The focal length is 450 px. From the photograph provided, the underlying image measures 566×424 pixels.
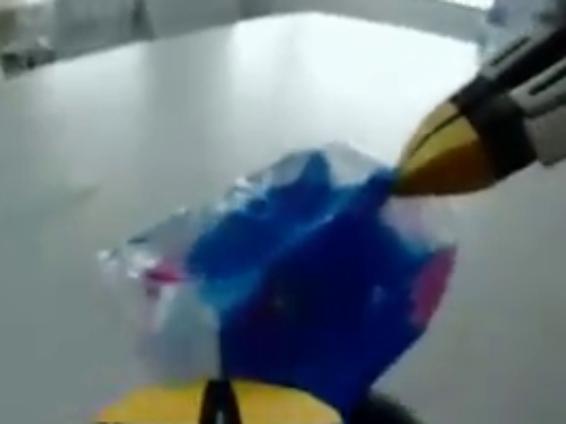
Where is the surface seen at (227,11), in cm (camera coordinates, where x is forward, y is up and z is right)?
(159.2, 76.5, -19.4)

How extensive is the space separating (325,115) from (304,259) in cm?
59.2

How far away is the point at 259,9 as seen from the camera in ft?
7.980

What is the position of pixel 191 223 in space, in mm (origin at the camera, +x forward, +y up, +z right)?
(173, -5, -35)

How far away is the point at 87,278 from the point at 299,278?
0.842 feet

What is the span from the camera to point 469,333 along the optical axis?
327 mm

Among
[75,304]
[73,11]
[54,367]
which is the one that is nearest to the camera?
[54,367]

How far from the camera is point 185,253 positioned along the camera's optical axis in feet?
0.512

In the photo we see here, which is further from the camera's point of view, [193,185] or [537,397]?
[193,185]

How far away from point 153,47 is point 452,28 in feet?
4.947

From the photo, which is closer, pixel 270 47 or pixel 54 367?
pixel 54 367

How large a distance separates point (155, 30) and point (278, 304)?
1354 mm

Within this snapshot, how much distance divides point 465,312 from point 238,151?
13.97 inches

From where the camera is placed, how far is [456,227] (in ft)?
1.504

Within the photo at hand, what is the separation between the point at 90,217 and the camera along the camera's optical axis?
1.398 ft

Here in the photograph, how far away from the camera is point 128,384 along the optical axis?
0.266m

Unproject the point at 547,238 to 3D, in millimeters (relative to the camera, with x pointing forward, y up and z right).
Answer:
(449, -33, 304)

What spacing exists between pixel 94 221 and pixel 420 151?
1.116 ft

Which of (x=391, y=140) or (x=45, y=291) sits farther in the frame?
(x=391, y=140)

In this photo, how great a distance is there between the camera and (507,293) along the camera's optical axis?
369 mm

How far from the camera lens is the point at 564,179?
1.926 feet

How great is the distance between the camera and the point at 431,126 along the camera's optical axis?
197 mm

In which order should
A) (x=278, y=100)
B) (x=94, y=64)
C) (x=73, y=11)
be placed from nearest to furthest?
(x=278, y=100), (x=94, y=64), (x=73, y=11)
